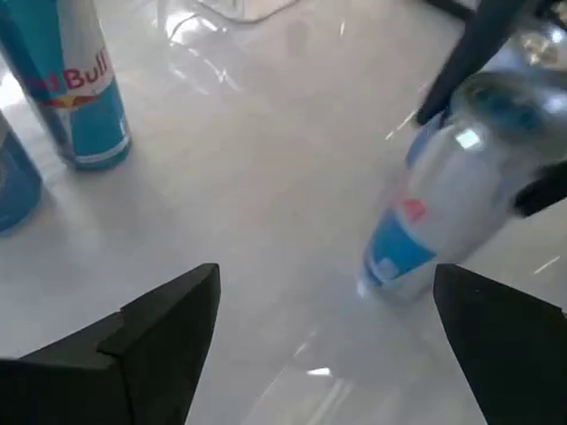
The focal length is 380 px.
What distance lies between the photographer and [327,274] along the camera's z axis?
0.846ft

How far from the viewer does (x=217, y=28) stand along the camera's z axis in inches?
15.63

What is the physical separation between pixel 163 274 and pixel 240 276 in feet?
0.159

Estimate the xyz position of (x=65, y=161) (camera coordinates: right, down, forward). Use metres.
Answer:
(-0.151, -0.036, 0.270)

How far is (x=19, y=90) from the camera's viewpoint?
0.317 meters

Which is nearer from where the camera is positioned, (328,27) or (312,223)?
(312,223)

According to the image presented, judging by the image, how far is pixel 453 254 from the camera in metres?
0.184

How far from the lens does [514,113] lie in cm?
14.3

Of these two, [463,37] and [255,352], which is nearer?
[463,37]

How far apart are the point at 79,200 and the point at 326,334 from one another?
190mm

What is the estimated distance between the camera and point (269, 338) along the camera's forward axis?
23.0 centimetres

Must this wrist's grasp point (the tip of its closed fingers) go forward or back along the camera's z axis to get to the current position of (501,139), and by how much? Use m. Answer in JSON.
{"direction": "forward", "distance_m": 0.026}

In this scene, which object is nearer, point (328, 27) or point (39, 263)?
point (39, 263)

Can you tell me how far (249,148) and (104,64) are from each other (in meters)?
0.119

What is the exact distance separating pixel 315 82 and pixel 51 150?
23.3cm

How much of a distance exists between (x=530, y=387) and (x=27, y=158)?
27.7cm

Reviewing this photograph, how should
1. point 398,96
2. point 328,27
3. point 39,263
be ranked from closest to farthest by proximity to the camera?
point 39,263 → point 398,96 → point 328,27

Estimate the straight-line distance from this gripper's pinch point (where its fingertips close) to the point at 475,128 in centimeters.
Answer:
8.3

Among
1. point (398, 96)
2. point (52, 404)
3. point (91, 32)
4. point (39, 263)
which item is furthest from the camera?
point (398, 96)

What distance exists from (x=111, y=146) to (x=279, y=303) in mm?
157

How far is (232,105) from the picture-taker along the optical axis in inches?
13.24

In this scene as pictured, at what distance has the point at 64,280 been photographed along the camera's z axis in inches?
9.29

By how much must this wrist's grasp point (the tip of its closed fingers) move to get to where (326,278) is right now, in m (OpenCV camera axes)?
(0.015, 0.024, 0.147)

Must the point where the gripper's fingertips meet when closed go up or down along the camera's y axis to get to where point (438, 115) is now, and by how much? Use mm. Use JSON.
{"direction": "up", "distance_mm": 63}

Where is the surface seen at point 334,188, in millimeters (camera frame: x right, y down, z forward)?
(41, -19, 300)

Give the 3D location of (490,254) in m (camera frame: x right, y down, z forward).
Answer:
(0.157, 0.032, 0.282)

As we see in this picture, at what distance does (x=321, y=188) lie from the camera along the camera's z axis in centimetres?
29.8
